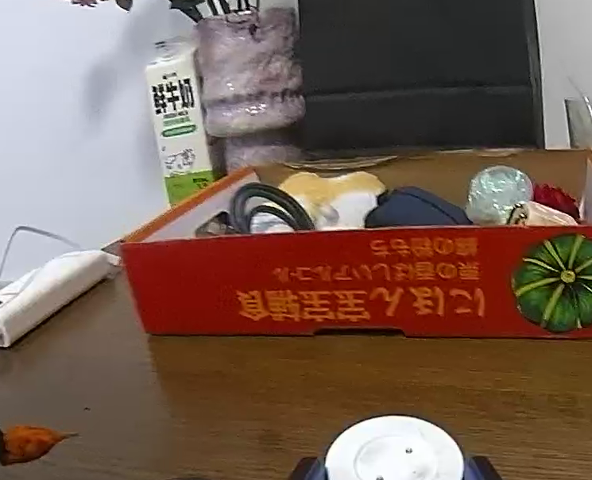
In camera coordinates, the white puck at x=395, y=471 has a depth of 12.4 cm.
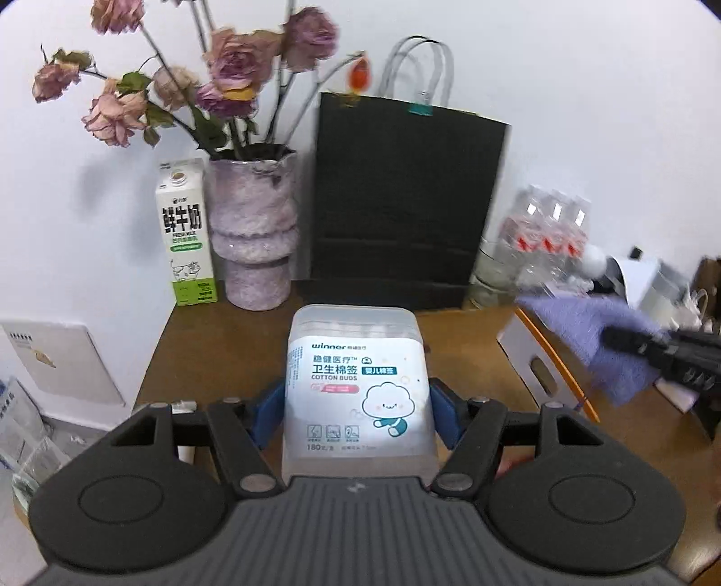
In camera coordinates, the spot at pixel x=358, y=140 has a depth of 39.0 cm.
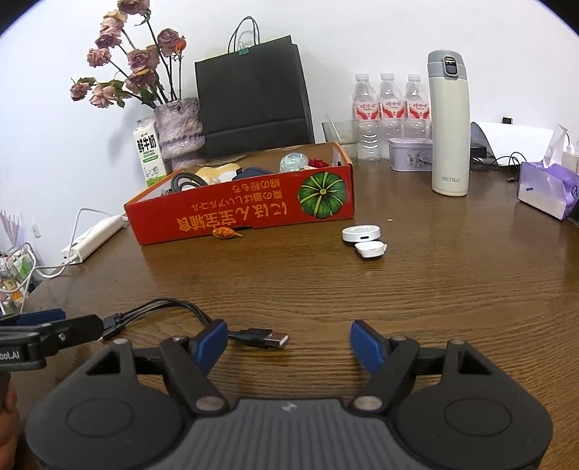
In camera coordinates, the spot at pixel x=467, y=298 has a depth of 18.3 cm.
